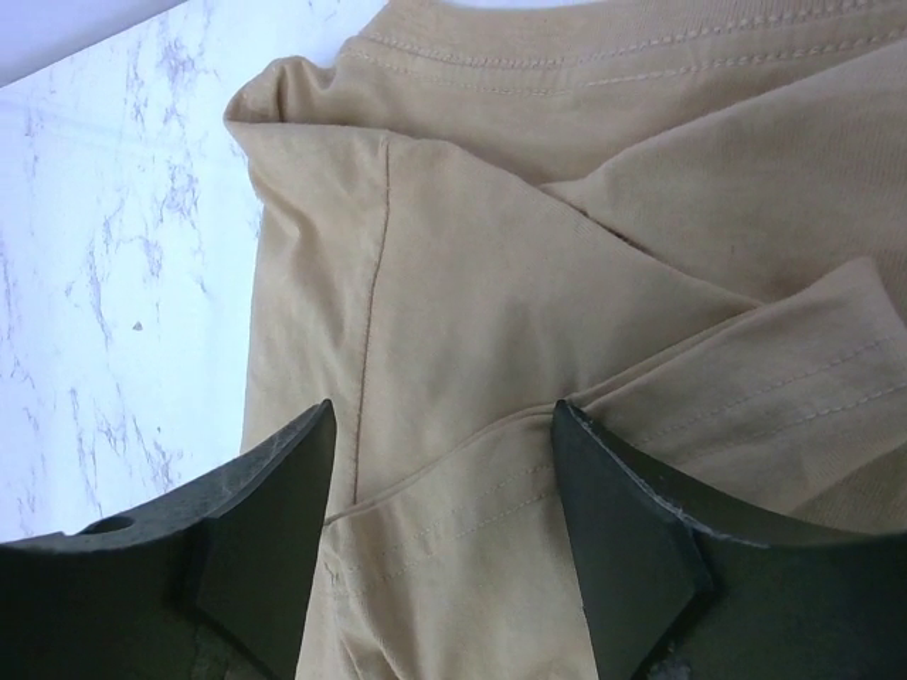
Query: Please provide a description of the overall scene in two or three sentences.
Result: A tan piece of stitched fabric, apparently a garment, lies bunched and folded on a white surface with a grey marble-like pattern. Two dark gripper fingers extend into view from the bottom of the image, positioned over the cloth.
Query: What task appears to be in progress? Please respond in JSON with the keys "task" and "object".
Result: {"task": "grasping or manipulating cloth, possibly to fold or straighten it", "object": "tan fabric item"}
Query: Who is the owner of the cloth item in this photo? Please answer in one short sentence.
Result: The owner cannot be determined from the photo.
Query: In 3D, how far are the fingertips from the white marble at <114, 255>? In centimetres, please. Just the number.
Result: 28.7
